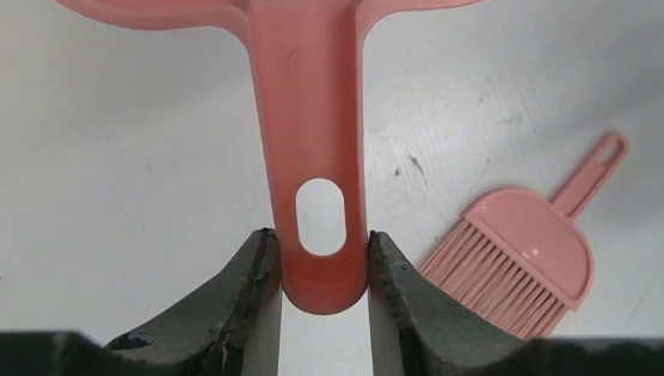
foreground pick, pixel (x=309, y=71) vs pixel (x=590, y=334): Pixel (x=309, y=71).
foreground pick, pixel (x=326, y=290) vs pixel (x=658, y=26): Pixel (x=326, y=290).
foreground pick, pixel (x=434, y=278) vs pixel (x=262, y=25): Pixel (x=262, y=25).
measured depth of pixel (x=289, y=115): 0.12 m.
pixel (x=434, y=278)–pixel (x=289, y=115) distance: 0.31 m.
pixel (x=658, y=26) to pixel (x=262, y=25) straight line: 0.41 m.
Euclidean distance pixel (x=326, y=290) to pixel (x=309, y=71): 0.06 m.
